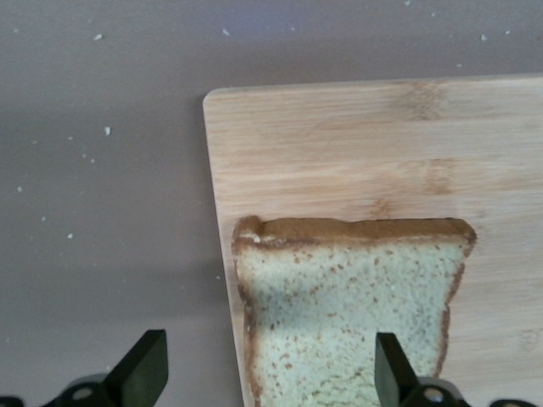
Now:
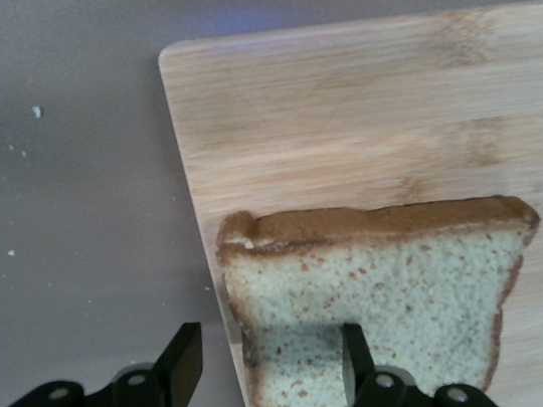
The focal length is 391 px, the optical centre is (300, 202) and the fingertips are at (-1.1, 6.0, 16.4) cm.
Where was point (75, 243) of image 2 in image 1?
[120, 232]
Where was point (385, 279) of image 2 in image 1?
[358, 275]
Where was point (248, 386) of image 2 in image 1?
[246, 355]
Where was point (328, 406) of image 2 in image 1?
[308, 379]
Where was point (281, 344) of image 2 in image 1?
[274, 321]
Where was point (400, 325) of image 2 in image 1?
[368, 313]
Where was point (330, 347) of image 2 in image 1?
[313, 327]
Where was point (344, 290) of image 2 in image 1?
[326, 281]
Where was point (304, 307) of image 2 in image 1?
[294, 292]
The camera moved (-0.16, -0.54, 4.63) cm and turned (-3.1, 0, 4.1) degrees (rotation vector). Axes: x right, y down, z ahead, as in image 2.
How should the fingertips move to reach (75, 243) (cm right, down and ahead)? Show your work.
In image 1: (120, 232)
Lens distortion: small
Corrected for the turn = (120, 232) rotated by (3.1, 0, -4.1) degrees = (122, 224)
Parallax in x = 122 − 75 = 47 px
Pixels from centre = 122 − 300 = -178 px
Depth = (focal length × move right − pixels from centre × move ahead) ÷ parallax = (391 × (-0.16) − (-178) × 4.63) ÷ 47 = (-62.56 − (-824.14)) ÷ 47 = 761.58 ÷ 47 = 16.2 cm
Right of the camera = (x − centre x) × depth ÷ focal length = (75 − 300) × 16.2 ÷ 391 = -9.3 cm
Down from the camera = (y − centre y) × depth ÷ focal length = (243 − 202) × 16.2 ÷ 391 = 1.7 cm
Offset = (right, down, depth) − fingertips = (-9.3, 1.7, 16.2) − (-1.1, 6.0, 16.4) = (-8.2, -4.3, -0.2) cm
If I closed now, would that point be between the fingertips? no
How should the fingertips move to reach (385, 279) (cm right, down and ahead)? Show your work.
In image 1: (358, 275)
Lens distortion: small
Corrected for the turn = (358, 275) rotated by (3.1, 0, -4.1) degrees = (362, 249)
Parallax in y = 249 − 279 = -30 px
Pixels from centre = 249 − 202 = 47 px
Depth = (focal length × move down − pixels from centre × move ahead) ÷ parallax = (391 × (-0.54) − 47 × 4.63) ÷ (-30) = (-211.14 − 217.61) ÷ (-30) = -428.75 ÷ (-30) = 14.3 cm
Right of the camera = (x − centre x) × depth ÷ focal length = (385 − 300) × 14.3 ÷ 391 = 3.1 cm
Down from the camera = (y − centre y) × depth ÷ focal length = (279 − 202) × 14.3 ÷ 391 = 2.8 cm
Offset = (right, down, depth) − fingertips = (3.1, 2.8, 14.3) − (-1.1, 6.0, 16.4) = (4.2, -3.2, -2.1) cm
If I closed now, would that point be between the fingertips? no
